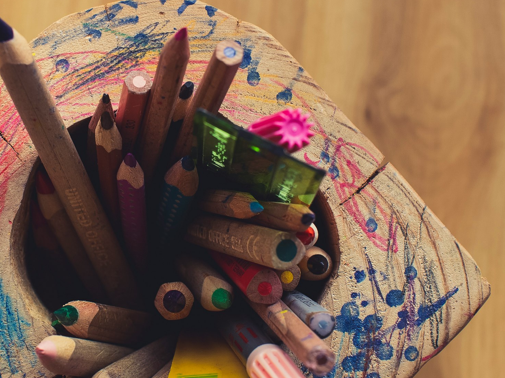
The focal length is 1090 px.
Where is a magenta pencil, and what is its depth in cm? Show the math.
Pixel: (133, 210)
Edges: (128, 154), (140, 272)
Apparent span = √((140 − 128)² + (272 − 154)²) = 119 px
Physical span ≈ 2.7 cm
Depth = focal length × physical span ÷ apparent span = 1090 × 2.7 ÷ 119 = 24.7 cm
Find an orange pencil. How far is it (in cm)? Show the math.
Pixel: (162, 101)
Edges: (145, 179), (182, 27)
Apparent span = √((182 − 145)² + (179 − 27)²) = 156 px
Physical span ≈ 3.4 cm
Depth = focal length × physical span ÷ apparent span = 1090 × 3.4 ÷ 156 = 23.8 cm
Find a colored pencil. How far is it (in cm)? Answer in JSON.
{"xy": [62, 162], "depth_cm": 23.9}
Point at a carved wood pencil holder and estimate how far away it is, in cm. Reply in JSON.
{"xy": [10, 316], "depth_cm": 25.3}
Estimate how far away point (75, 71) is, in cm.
26.7
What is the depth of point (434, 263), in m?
0.262
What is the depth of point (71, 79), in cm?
26.6
